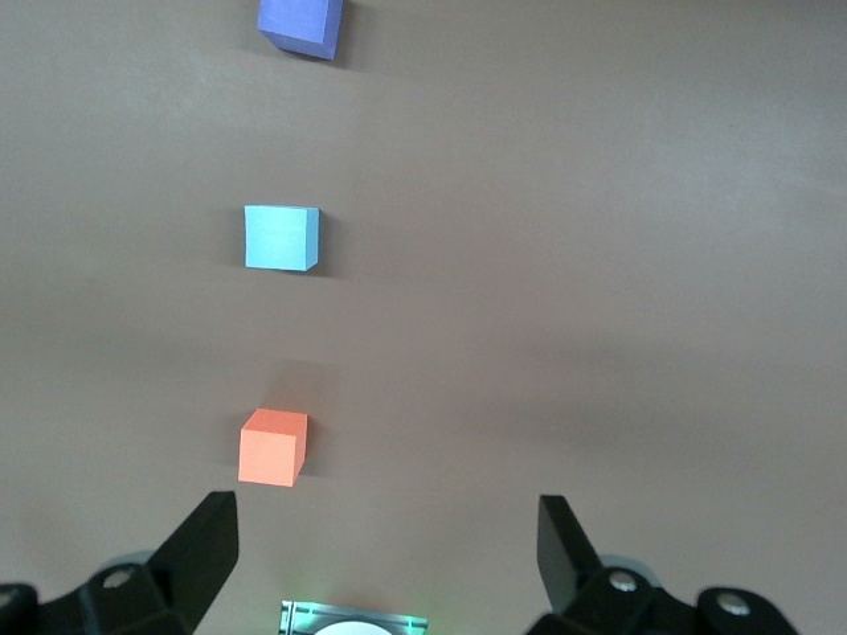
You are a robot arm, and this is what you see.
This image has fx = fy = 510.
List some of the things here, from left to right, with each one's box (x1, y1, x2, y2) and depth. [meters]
1. orange cube: [238, 409, 308, 487], 0.553 m
2. light blue cube: [245, 205, 320, 271], 0.500 m
3. light blue cube: [257, 0, 343, 60], 0.457 m

